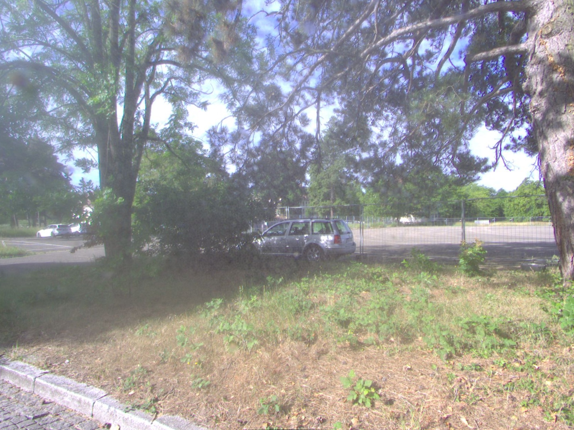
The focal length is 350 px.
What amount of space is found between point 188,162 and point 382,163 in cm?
630

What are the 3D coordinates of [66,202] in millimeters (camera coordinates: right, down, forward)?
(-3024, -159, 4825)

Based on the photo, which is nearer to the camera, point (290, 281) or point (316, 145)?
point (290, 281)

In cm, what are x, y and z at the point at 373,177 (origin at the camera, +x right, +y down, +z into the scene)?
(299, -125, 1222)

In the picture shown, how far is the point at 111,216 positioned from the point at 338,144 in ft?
24.1

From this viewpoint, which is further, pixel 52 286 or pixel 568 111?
pixel 52 286

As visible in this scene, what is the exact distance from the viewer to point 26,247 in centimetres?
2081

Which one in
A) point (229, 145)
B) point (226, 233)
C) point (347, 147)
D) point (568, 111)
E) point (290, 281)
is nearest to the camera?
point (568, 111)

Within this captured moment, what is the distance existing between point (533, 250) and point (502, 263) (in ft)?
19.2

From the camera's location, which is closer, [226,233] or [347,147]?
[226,233]

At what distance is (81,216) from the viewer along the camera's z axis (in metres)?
4.93

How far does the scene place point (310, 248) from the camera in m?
11.4

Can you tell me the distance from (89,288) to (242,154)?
4156 mm

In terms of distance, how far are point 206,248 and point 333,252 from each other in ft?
13.7

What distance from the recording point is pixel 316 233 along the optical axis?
36.5 ft

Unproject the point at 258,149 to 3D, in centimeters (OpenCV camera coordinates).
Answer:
(-68, -151, 850)

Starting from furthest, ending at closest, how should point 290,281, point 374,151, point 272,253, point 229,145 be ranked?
point 374,151 → point 272,253 → point 229,145 → point 290,281

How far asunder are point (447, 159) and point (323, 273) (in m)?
6.45

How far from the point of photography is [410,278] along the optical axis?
6.33m

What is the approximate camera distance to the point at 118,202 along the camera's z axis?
180 inches

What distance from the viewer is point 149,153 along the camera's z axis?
1087 cm

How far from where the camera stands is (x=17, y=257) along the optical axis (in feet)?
51.5

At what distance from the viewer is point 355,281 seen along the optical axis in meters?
6.41
